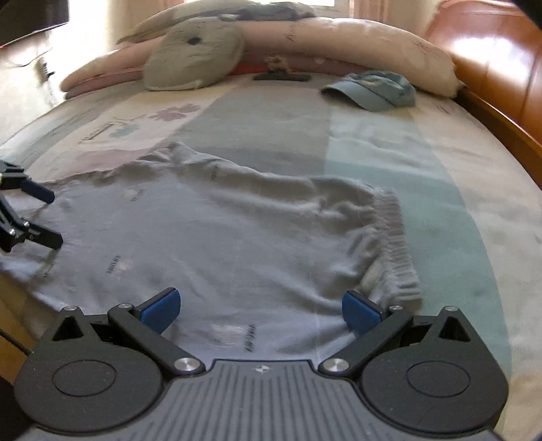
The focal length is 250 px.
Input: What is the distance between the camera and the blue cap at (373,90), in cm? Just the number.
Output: 44.6
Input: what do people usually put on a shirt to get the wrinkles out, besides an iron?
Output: steam from a garment steamer
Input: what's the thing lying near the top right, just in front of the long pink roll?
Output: It looks like a blue-grey cap or a small folded piece of fabric.
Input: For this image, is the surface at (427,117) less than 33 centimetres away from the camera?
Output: no
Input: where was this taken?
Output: on a bed, indoors
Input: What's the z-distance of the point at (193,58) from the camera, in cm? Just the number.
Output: 56.6
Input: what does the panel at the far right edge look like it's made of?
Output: It looks like polished reddish-brown wood.
